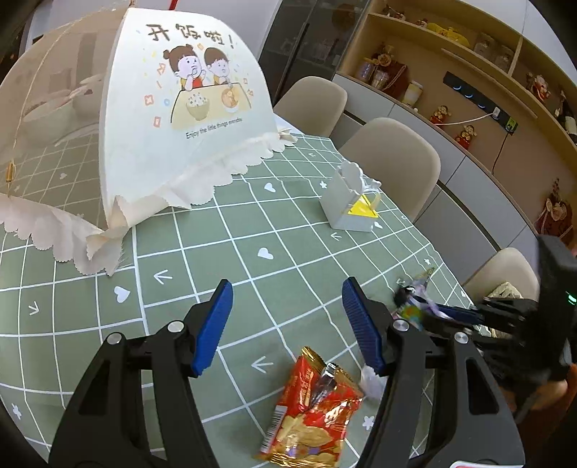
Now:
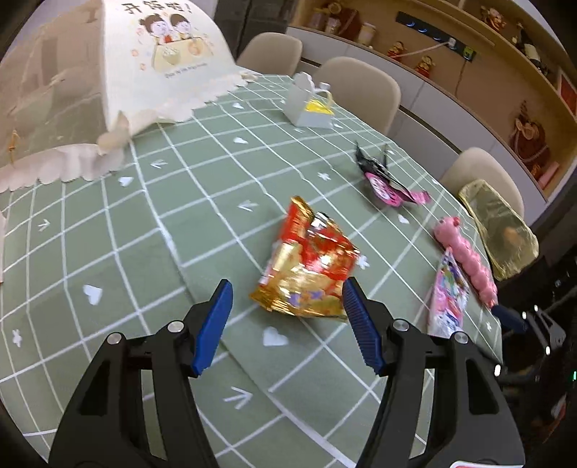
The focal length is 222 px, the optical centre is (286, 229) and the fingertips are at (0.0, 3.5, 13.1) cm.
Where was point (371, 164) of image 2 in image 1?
[410, 295]
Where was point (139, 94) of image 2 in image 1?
[147, 162]
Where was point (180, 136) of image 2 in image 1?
[194, 232]
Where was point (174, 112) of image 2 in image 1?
[191, 189]
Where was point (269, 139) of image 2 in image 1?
[300, 252]
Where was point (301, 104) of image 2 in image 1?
[345, 206]
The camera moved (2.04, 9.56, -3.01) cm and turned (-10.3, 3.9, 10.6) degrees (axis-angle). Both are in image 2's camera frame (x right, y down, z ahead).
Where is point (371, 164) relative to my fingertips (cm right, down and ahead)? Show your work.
Same point in image 1: (410, 295)
Lens distortion: too large to triangulate
Depth ~ 25.3 cm
Right of the camera ~ 10.7 cm
Down from the camera ~ -8.2 cm
From the fingertips = (right, down, depth) - fingertips = (10.7, -8.2, 25.3) - (0.0, 3.5, 13.1) = (10.7, -11.7, 12.2) cm
Would the fingertips close on that exact spot? no
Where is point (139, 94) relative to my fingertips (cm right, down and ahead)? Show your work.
Same point in image 1: (147, 162)
Lens distortion: too large to triangulate
Depth ~ 18.2 cm
Right of the camera ~ -17.5 cm
Down from the camera ~ -16.1 cm
From the fingertips = (right, down, depth) - fingertips = (-17.5, -16.1, 18.2) - (0.0, 3.5, 13.1) = (-17.5, -19.6, 5.1) cm
Would the fingertips close on that exact spot? no
